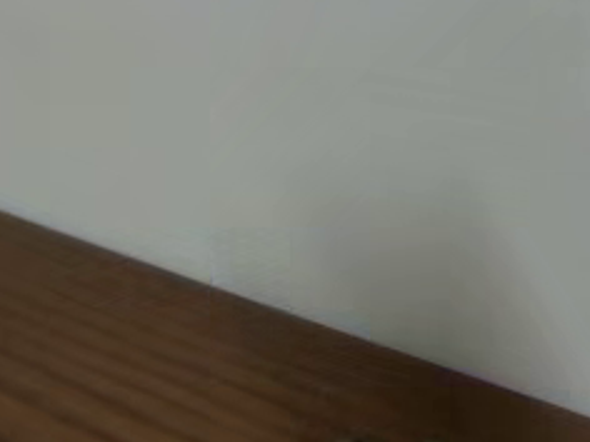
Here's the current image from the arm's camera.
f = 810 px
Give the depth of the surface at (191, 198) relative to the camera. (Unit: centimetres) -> Estimated at 21.3 centimetres.
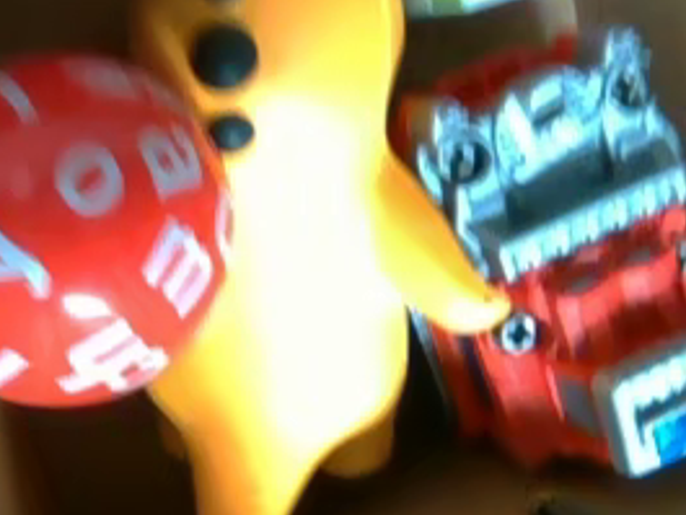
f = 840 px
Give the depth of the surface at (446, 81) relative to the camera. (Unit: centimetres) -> Estimated at 19.2 centimetres.
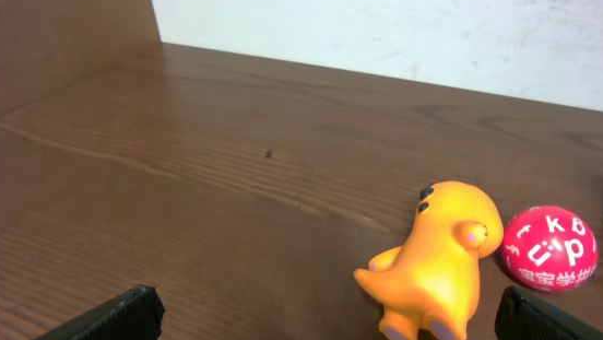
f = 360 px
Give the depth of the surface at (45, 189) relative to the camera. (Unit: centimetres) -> Estimated at 36.6 centimetres.
